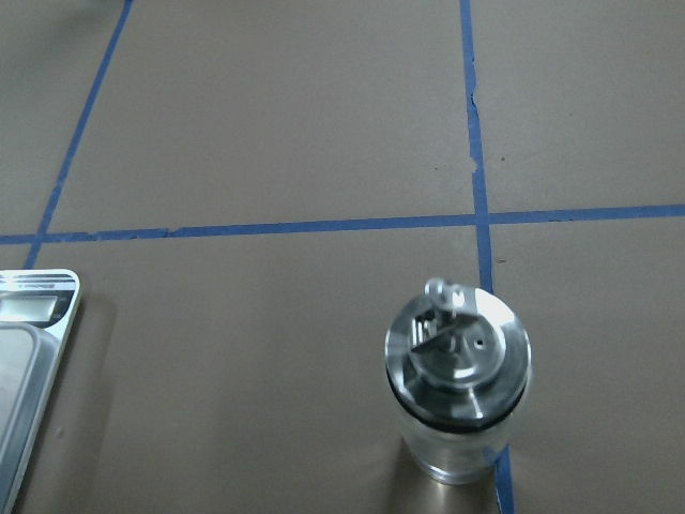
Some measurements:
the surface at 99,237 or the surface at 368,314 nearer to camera The surface at 368,314
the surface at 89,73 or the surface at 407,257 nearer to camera The surface at 407,257
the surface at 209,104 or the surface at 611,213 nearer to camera The surface at 611,213
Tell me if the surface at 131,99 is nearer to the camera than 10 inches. No
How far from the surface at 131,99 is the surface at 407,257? 13.8 inches
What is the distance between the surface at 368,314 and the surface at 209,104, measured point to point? 11.2 inches
